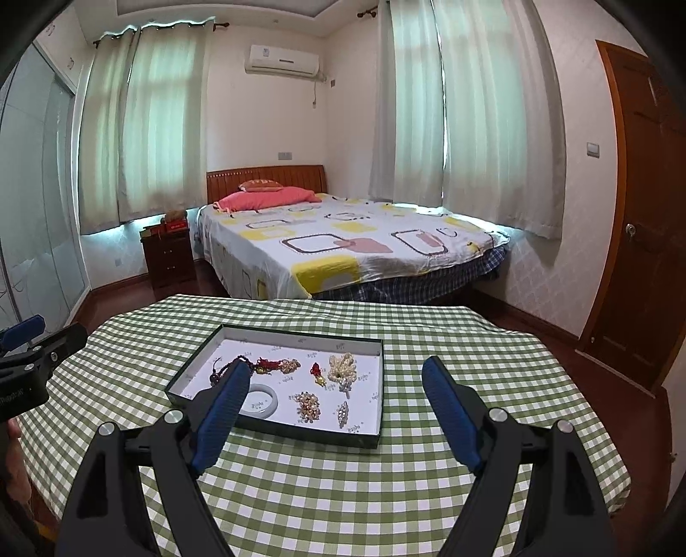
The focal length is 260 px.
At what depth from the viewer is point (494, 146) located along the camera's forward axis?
1214mm

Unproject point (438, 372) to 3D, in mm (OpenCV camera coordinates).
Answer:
(44, 32, 101)

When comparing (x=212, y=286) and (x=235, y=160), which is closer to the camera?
(x=212, y=286)

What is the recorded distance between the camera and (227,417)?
8.7 cm

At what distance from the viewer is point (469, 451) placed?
65mm

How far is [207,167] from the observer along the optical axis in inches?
86.08

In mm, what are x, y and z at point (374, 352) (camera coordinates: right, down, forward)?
(75, 107, 475)

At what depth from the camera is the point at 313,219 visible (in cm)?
146.1

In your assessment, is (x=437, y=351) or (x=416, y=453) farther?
(x=437, y=351)

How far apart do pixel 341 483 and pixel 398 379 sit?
211 millimetres

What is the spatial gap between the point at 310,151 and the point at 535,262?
2583 mm

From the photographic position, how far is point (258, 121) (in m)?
2.282

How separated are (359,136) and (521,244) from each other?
1.849m

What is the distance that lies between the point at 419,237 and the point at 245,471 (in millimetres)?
1147

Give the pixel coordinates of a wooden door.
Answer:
(643,236)

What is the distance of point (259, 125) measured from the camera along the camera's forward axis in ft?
7.572

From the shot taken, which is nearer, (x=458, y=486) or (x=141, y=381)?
(x=458, y=486)

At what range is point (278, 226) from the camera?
122.7 cm
